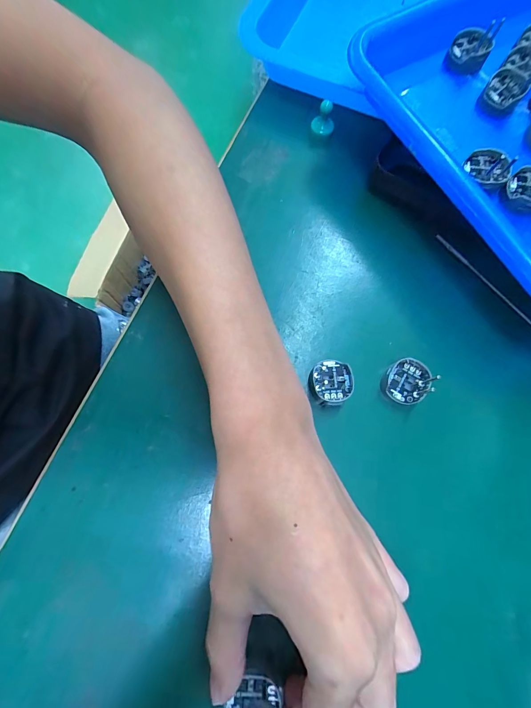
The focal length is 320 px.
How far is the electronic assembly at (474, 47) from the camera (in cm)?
22.1
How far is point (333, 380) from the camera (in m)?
0.191
